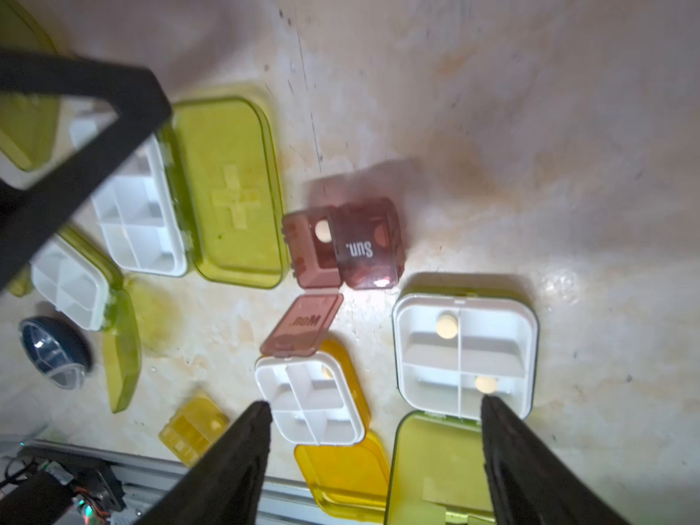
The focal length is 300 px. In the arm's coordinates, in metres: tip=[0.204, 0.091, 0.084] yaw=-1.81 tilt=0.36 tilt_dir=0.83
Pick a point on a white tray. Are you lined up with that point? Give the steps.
White tray: pixel (463, 349)
Where the gripper would land: (412, 323)
Gap right in the image ≈ 0.027 m
Gap up in the image ≈ -0.009 m
Image right, in the arm's axes = (cos(yaw), sin(yaw)) = (cos(-1.81), sin(-1.81)) = (-0.237, -0.972)
Image up, in the arm's axes = (-sin(yaw), cos(yaw)) = (0.972, -0.237)
Move = gap right × image right + gap up × image up = 0.027 × (-0.237, -0.972) + (-0.009) × (0.972, -0.237) = (-0.015, -0.024) m
Goal = tip + move = (0.204, 0.091) + (-0.015, -0.024) = (0.189, 0.067) m
Distance to move = √((-0.015)² + (-0.024)²) = 0.028 m
Lined up (within 0.02 m)? 0.028 ≥ 0.02, so no
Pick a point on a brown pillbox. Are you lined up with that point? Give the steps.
Brown pillbox: pixel (344, 247)
Where the gripper would land: (412, 323)
Gap right in the image ≈ -0.032 m
Gap up in the image ≈ 0.039 m
Image right, in the arm's axes = (cos(yaw), sin(yaw)) = (cos(-1.81), sin(-1.81)) = (-0.237, -0.972)
Image up, in the arm's axes = (-sin(yaw), cos(yaw)) = (0.972, -0.237)
Move = gap right × image right + gap up × image up = -0.032 × (-0.237, -0.972) + 0.039 × (0.972, -0.237) = (0.045, 0.022) m
Goal = tip + move = (0.204, 0.091) + (0.045, 0.022) = (0.249, 0.113) m
Distance to move = √(0.045² + 0.022²) = 0.050 m
Lined up (within 0.02 m)? 0.050 ≥ 0.02, so no
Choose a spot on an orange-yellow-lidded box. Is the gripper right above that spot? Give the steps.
Orange-yellow-lidded box: pixel (313, 404)
Where the gripper would land: (412, 323)
Gap right in the image ≈ -0.061 m
Gap up in the image ≈ -0.065 m
Image right, in the arm's axes = (cos(yaw), sin(yaw)) = (cos(-1.81), sin(-1.81)) = (-0.237, -0.972)
Image up, in the arm's axes = (-sin(yaw), cos(yaw)) = (0.972, -0.237)
Move = gap right × image right + gap up × image up = -0.061 × (-0.237, -0.972) + (-0.065) × (0.972, -0.237) = (-0.049, 0.075) m
Goal = tip + move = (0.204, 0.091) + (-0.049, 0.075) = (0.155, 0.166) m
Distance to move = √((-0.049)² + 0.075²) = 0.090 m
Lined up (within 0.02 m)? 0.090 ≥ 0.02, so no
